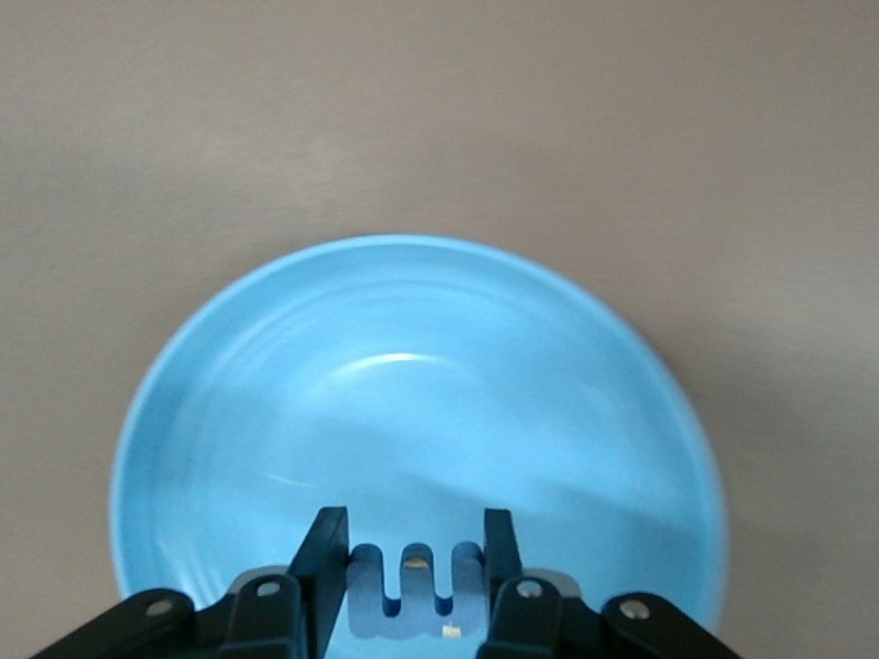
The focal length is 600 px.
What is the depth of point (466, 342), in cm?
19.9
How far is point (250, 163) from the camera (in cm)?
20.8
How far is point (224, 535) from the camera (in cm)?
21.2
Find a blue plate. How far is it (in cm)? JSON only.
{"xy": [417, 382], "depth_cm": 20.4}
